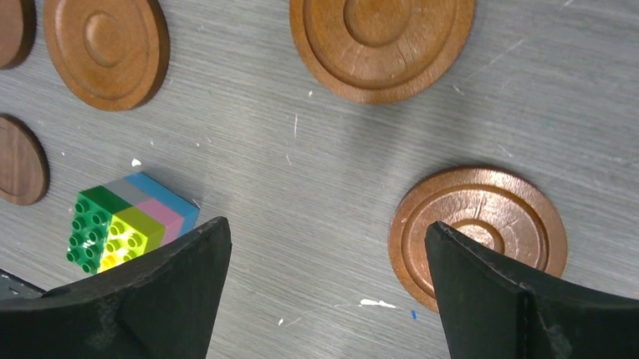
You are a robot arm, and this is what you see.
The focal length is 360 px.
The hand is nearer to either the darker brown coaster located at (x=381, y=28) or the multicoloured toy block located at (x=133, y=216), and that one is the darker brown coaster.
